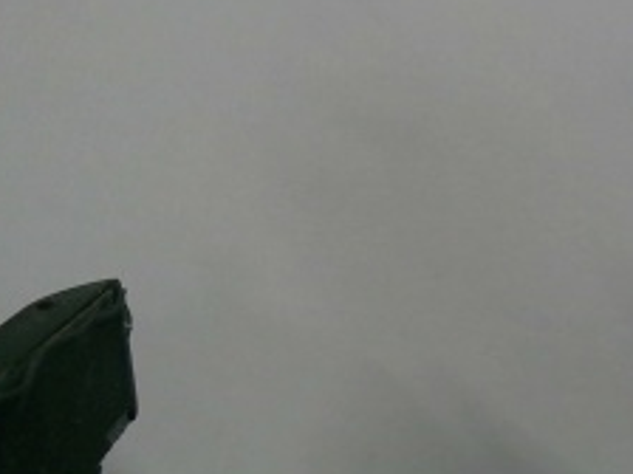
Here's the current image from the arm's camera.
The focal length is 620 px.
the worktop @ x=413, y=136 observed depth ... 0.184m
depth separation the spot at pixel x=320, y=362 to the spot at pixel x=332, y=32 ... 0.057m
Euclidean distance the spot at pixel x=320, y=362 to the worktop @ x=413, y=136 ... 0.075m
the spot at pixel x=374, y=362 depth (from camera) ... 0.149m
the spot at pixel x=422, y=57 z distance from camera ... 0.201m
